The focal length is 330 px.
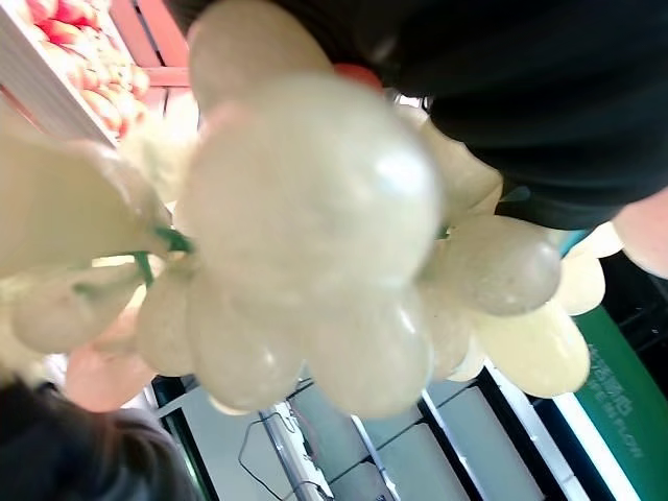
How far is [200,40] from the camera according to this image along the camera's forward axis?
61 mm

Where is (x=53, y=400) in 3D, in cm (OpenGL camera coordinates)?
(-12.4, -5.9, -14.1)

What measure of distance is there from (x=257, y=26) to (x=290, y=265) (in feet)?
0.133

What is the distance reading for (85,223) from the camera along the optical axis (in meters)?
0.065

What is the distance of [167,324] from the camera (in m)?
0.069

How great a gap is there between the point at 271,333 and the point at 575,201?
0.064 m

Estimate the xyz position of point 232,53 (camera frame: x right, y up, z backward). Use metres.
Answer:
(-0.018, 0.036, -0.056)

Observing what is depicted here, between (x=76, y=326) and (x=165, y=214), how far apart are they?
3.0 centimetres

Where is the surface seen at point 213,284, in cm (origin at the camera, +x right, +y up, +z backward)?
(-2.6, -0.4, -6.6)

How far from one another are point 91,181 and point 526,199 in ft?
0.279

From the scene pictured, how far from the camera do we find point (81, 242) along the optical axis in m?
0.066

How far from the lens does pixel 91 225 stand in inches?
2.61

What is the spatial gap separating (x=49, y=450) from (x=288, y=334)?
0.151m

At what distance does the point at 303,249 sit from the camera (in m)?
0.061

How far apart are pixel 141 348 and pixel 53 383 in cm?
11.2

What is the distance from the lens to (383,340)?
0.060 meters

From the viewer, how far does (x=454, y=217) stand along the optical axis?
0.075 m

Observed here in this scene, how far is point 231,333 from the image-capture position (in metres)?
0.067
